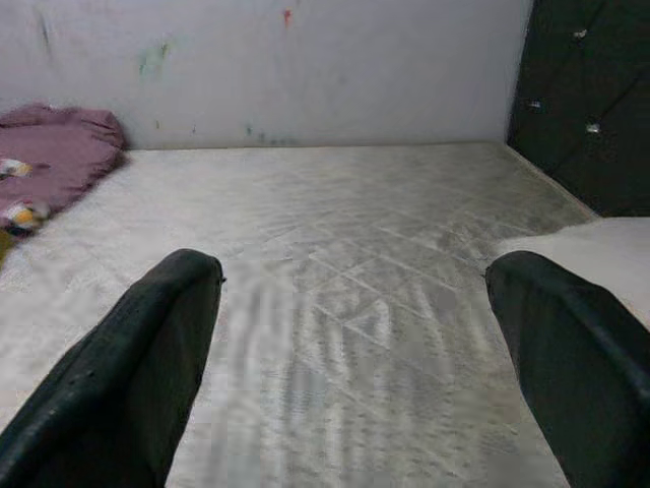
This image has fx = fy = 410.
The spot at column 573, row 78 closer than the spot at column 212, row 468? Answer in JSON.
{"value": false}

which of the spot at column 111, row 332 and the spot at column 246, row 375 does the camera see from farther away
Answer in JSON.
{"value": "spot at column 246, row 375"}

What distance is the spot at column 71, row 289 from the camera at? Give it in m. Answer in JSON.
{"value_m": 0.714}

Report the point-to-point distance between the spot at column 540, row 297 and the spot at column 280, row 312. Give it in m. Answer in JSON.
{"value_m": 0.583}

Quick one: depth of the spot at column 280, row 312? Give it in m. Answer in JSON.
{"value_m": 0.646}

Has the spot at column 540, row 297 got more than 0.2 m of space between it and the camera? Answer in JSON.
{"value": false}

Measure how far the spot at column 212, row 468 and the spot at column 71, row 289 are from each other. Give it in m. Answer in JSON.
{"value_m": 0.451}

